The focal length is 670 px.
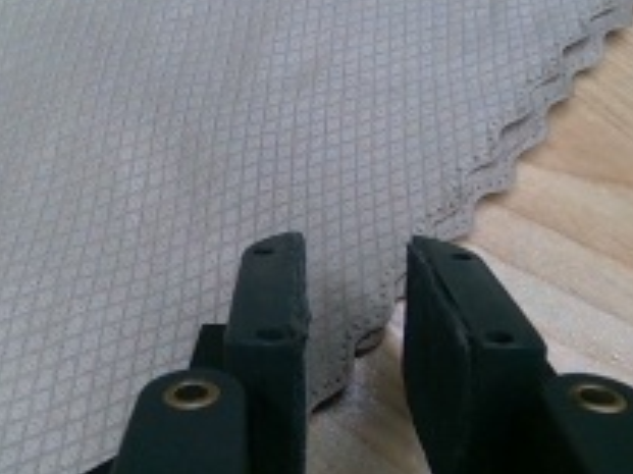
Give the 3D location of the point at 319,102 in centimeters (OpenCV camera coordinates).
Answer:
(0.1, -2.7, 13.7)

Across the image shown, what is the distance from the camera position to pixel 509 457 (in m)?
0.073

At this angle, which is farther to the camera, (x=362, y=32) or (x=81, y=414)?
(x=362, y=32)

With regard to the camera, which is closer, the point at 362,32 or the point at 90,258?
the point at 90,258

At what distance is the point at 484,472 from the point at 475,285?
2.3 centimetres

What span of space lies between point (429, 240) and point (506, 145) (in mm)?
49

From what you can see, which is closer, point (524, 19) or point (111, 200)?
point (111, 200)

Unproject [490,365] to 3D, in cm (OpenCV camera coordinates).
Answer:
(1.9, 1.4, 7.1)

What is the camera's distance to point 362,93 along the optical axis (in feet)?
0.459

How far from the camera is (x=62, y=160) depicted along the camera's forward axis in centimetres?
12.3

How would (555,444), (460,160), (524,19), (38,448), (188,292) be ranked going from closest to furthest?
(555,444) < (38,448) < (188,292) < (460,160) < (524,19)

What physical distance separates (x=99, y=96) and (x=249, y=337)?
0.256 feet

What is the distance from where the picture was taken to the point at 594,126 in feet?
0.463

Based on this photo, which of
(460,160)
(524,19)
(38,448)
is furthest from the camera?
(524,19)

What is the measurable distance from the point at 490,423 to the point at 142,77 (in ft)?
0.320

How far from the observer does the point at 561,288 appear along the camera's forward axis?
0.121 metres

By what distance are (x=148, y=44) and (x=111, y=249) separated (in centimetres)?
4.8

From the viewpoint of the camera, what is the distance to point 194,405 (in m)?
0.067

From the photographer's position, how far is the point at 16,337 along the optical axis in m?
0.108

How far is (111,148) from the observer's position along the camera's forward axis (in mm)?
125

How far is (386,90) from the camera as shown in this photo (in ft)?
0.462

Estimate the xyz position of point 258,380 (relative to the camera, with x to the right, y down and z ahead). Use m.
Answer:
(-0.006, 0.016, 0.072)

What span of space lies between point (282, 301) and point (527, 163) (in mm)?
76
